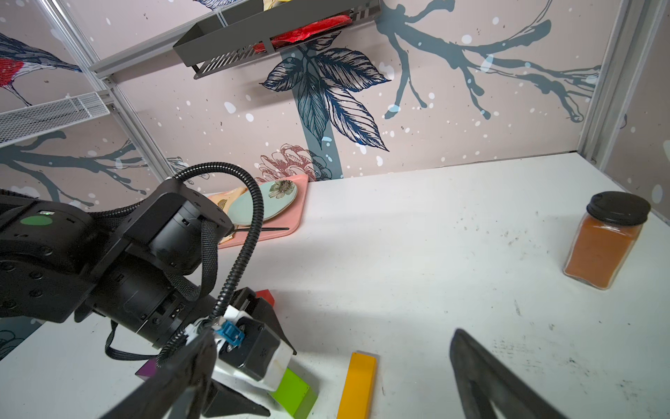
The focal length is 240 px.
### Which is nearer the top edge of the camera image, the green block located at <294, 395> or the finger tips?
The finger tips

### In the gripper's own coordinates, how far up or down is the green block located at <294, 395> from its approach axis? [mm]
Down by 196 mm

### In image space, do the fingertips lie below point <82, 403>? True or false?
False

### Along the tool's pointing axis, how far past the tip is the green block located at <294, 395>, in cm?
8.0 cm

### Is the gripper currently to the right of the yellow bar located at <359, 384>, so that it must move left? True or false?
False

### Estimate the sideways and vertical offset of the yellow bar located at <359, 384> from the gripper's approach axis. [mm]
Right by 28 mm, then down by 193 mm

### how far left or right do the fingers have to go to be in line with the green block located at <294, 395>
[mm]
Left by 43 mm

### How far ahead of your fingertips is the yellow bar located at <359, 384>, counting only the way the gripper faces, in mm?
88 mm

